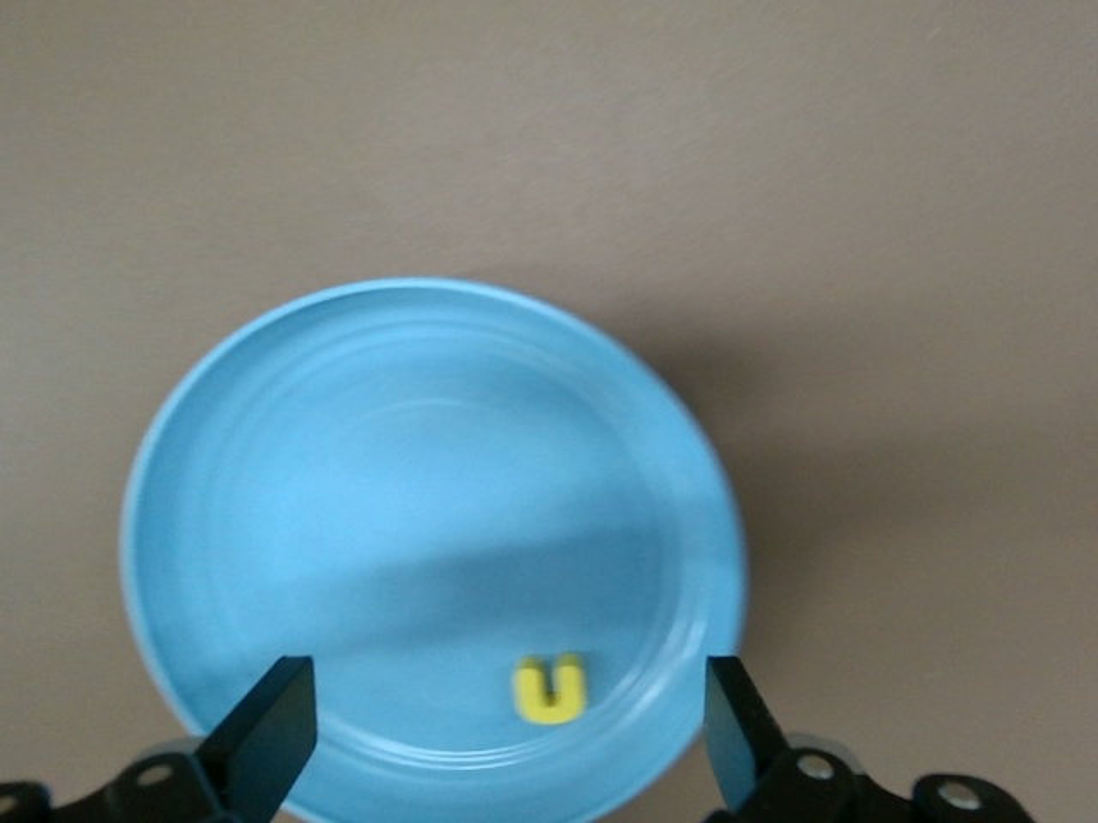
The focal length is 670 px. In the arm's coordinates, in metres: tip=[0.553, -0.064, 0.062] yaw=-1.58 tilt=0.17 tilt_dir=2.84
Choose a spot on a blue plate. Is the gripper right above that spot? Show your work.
Blue plate: at (343, 444)
Where the gripper would land: (533, 554)
Gap right in the image ~ -0.062 m
Gap up in the image ~ 0.039 m
Image right, in the arm's axes = (cos(yaw), sin(yaw)) = (cos(-1.58), sin(-1.58)) = (-0.009, -1.000)
Image up, in the arm's axes = (-sin(yaw), cos(yaw)) = (1.000, -0.009)
Move = gap right * image right + gap up * image up = -0.062 * (-0.009, -1.000) + 0.039 * (1.000, -0.009) = (0.040, 0.062) m
Target = tip + move = (0.553, -0.064) + (0.040, 0.062) = (0.593, -0.002) m
Length of the move = sqrt(0.040**2 + 0.062**2) = 0.074 m
Lined up (within 0.02 m)? 0.074 >= 0.02, so no
